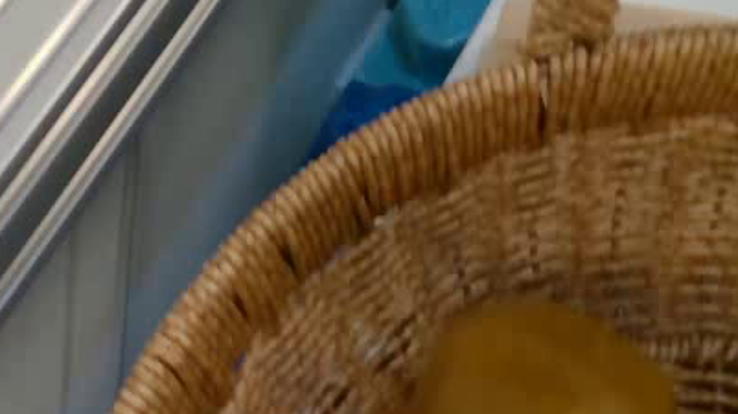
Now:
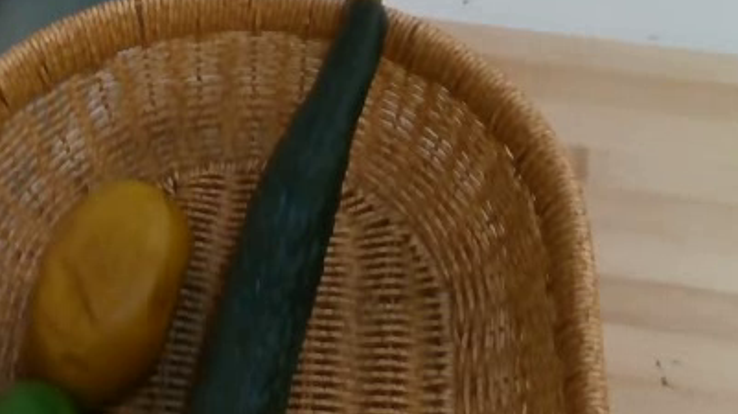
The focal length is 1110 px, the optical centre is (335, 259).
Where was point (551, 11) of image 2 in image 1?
out of view
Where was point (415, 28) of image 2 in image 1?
out of view
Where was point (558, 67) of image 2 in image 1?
out of view
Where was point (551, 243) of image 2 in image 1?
out of view
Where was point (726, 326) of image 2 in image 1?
out of view
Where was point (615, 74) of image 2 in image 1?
out of view
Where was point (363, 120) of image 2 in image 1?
out of view
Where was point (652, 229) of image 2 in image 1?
out of view
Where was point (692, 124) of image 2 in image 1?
out of view
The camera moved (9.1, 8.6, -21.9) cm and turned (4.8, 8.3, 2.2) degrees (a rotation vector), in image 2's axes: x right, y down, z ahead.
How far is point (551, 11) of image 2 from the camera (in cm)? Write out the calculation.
Match in image 1: out of view, so can't triangulate
Depth ~ 59.2 cm
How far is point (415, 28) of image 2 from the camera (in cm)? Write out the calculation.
Match in image 1: out of view, so can't triangulate
Depth ~ 45.9 cm
